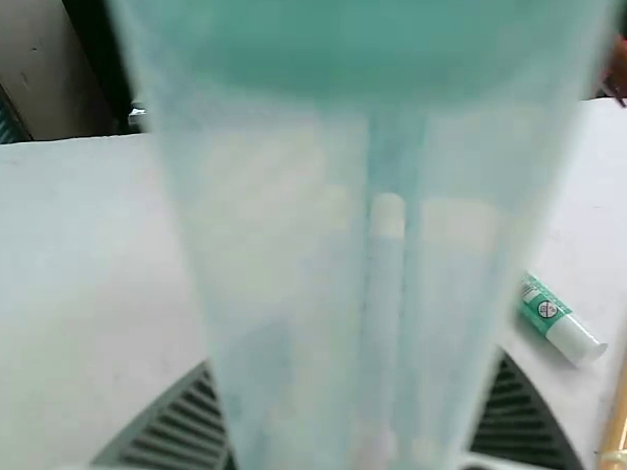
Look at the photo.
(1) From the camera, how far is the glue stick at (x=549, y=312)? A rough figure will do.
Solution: ~237 mm
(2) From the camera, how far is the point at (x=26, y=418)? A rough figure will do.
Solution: ~202 mm
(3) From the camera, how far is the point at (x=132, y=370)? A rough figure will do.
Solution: ~217 mm
